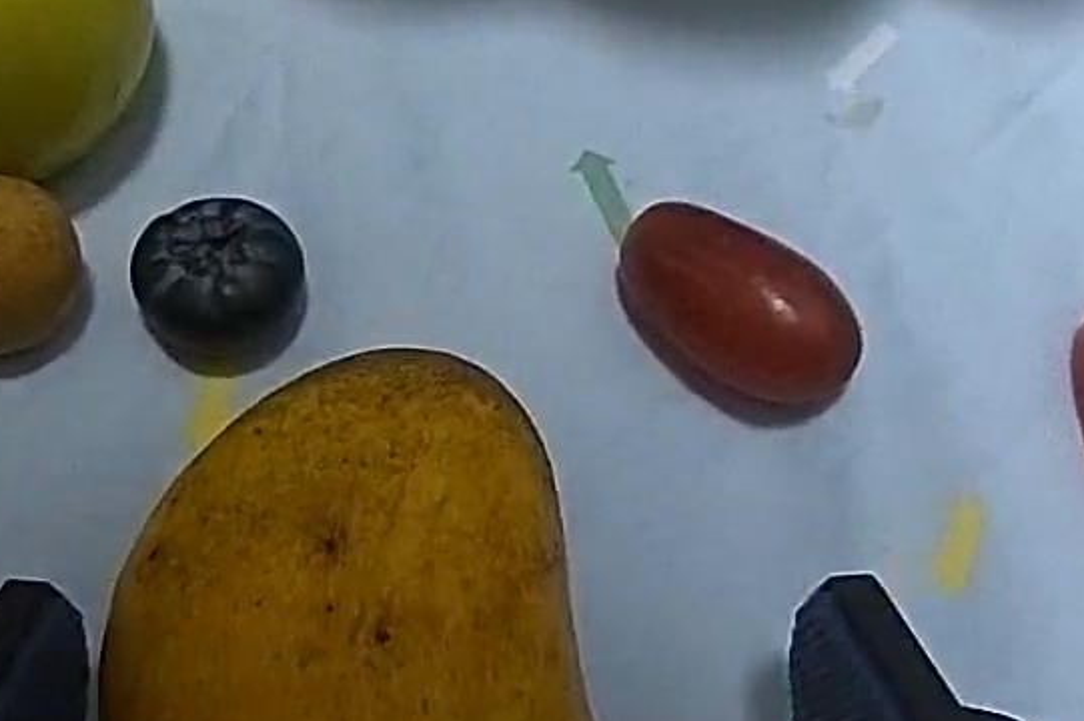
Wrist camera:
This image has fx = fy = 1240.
1. Suppose a lens blur is added that grows stronger with distance from the camera. Which of the speckled yellow mango or the dark blueberry would be more blurred?
the dark blueberry
2. If the left and right halves of the photo were swapped, would the speckled yellow mango end up in the right half?
yes
3. In a smallest-to-largest lineup, would putting the speckled yellow mango after the dark blueberry be a mistake?
no
4. If told to leave out the narrower object, which of the dark blueberry or the speckled yellow mango would you keep?
the speckled yellow mango
5. In a coordinate system for this image where y increases upward, would the dark blueberry get a lower y value than the speckled yellow mango?
no
6. Suppose someone insists the speckled yellow mango is not farther from the camera than the dark blueberry. Are they right or wrong?
right
